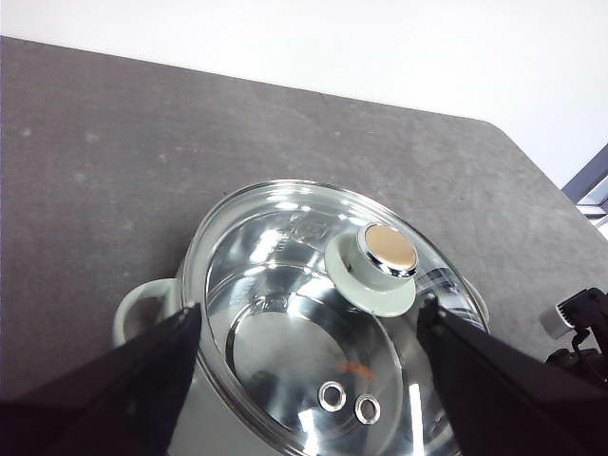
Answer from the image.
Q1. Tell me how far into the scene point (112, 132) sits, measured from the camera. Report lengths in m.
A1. 0.545

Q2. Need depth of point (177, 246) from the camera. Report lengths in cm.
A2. 46.2

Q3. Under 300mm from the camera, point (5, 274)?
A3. No.

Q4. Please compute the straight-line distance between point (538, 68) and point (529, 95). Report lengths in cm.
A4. 7.8

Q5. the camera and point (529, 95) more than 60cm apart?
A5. Yes.

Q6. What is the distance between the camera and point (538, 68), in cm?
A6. 102.6

